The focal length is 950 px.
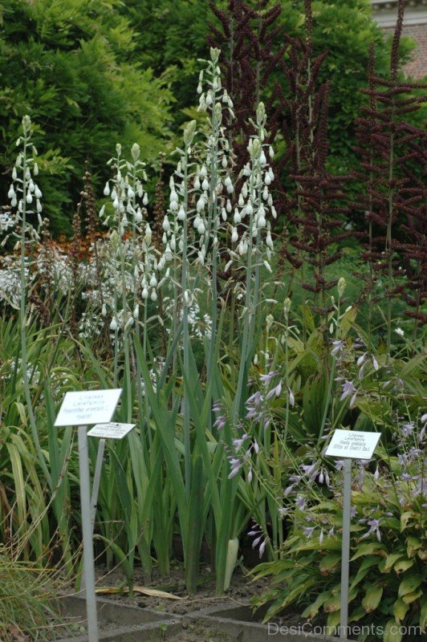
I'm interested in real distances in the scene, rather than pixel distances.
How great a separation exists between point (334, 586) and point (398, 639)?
15.8 inches

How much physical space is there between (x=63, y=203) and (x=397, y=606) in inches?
275

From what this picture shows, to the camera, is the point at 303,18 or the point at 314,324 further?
the point at 303,18

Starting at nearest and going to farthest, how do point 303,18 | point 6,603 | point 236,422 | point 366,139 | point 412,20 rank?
point 6,603 → point 236,422 → point 366,139 → point 303,18 → point 412,20

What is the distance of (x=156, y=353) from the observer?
749 cm

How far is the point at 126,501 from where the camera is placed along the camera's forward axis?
437 cm

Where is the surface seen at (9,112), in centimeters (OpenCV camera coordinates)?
(-193, -196, 894)

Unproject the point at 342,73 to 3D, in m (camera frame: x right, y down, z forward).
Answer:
(2.05, -3.94, 15.08)

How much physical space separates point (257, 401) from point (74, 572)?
4.12 feet

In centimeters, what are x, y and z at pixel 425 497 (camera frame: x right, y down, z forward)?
(86, 71, 383)

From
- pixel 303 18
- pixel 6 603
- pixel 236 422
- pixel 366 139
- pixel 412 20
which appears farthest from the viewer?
pixel 412 20

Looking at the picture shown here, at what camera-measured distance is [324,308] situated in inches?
214

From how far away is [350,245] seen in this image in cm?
1308

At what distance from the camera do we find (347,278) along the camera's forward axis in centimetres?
868

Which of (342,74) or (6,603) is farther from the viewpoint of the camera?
(342,74)

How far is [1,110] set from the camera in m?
8.78

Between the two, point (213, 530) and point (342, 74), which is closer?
point (213, 530)

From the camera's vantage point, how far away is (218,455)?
4.35 meters

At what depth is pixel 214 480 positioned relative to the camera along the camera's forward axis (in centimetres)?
424

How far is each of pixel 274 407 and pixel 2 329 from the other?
190 centimetres

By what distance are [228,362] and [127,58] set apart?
9748 mm

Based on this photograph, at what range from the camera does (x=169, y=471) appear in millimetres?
4309

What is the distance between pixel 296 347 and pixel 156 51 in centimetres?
1099
